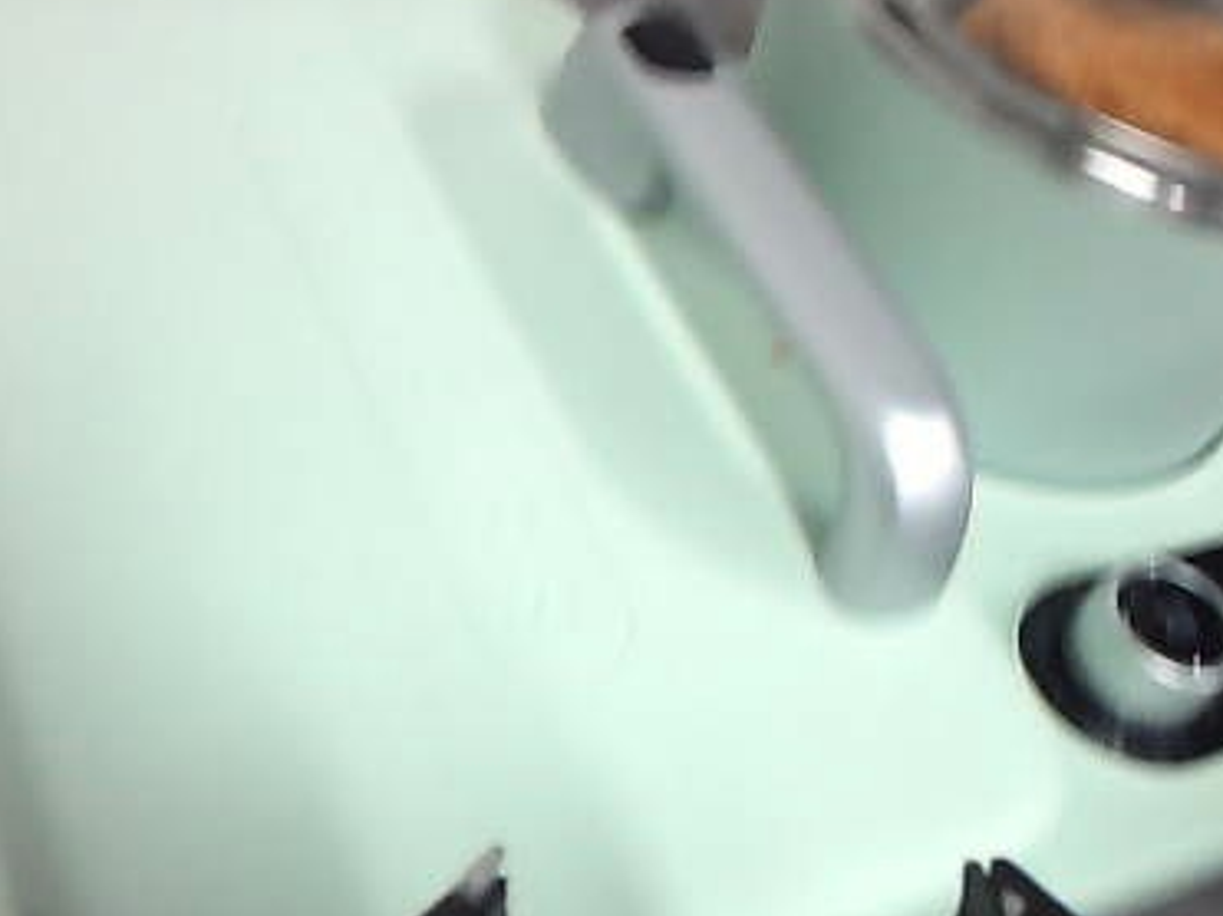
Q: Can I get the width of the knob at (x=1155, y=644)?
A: Approx. 33 millimetres.
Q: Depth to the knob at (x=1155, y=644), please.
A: Approx. 307 millimetres.
